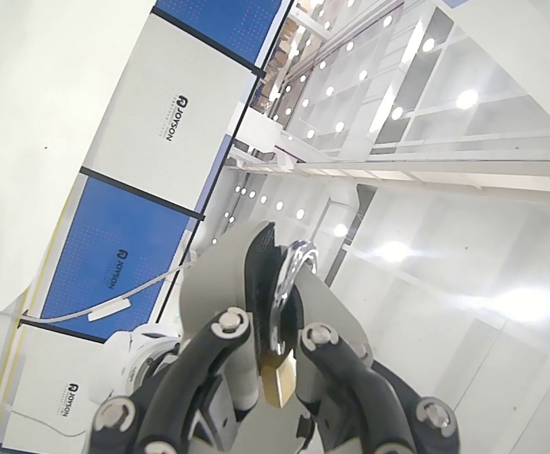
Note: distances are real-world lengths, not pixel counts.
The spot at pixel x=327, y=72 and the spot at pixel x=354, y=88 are 1.14 metres apart.
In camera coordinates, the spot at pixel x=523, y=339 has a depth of 5.67 metres.
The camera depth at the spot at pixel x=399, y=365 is 7.12 metres.
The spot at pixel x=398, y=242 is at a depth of 7.91 metres.
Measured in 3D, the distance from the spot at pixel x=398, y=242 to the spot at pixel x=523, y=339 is 3.25 metres.
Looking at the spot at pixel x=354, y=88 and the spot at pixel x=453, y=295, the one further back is the spot at pixel x=354, y=88.
